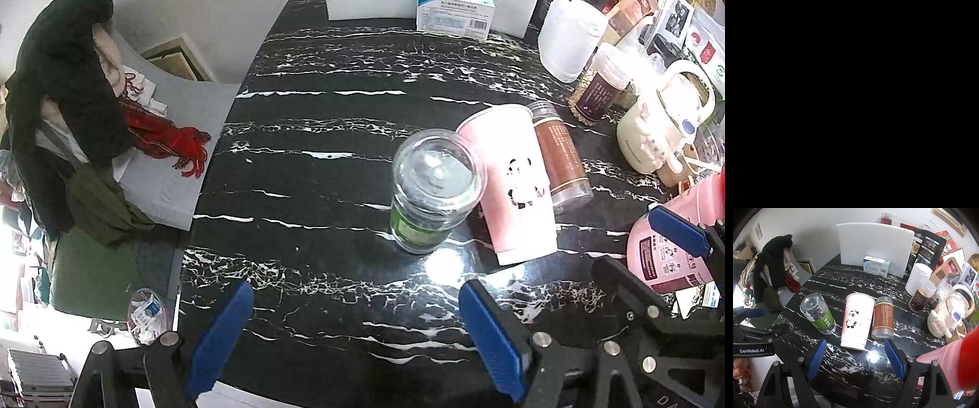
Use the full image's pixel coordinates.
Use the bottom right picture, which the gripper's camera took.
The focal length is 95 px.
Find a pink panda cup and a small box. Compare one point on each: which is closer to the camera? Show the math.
Pink panda cup: pixel (856, 320), depth ≈ 22.1 cm
Small box: pixel (876, 265), depth ≈ 38.4 cm
Compare the depths: 22.1 < 38.4
Answer: pink panda cup
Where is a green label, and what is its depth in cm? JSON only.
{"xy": [823, 322], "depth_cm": 21.8}
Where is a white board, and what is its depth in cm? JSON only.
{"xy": [875, 246], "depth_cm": 33.9}
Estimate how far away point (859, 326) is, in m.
0.218
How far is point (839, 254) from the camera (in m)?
0.582
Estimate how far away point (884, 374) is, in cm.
21.2
